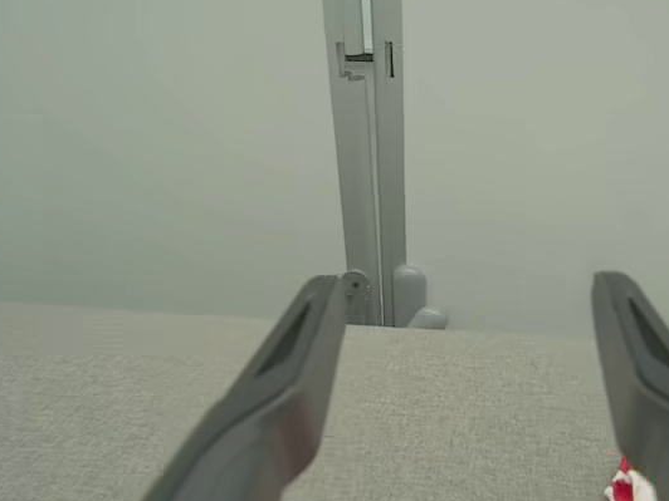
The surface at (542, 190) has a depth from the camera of 53.9 cm.
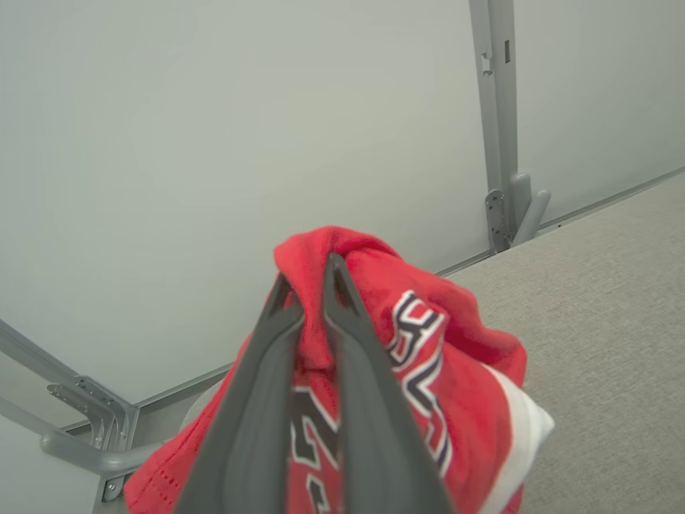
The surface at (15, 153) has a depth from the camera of 36.9 cm.
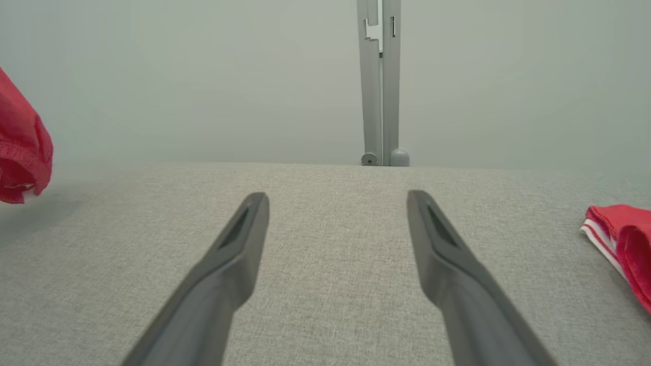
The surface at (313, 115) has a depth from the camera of 62.6 cm.
